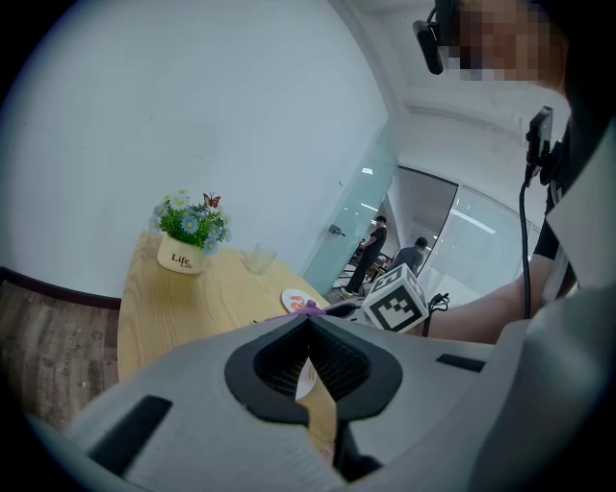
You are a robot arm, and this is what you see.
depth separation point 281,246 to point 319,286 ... 25.3 inches.
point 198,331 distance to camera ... 7.6 inches.
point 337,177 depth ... 47.0 inches.
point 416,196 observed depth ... 89.9 inches.
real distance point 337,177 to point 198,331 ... 52.0 inches.
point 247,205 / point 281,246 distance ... 17.1 inches.
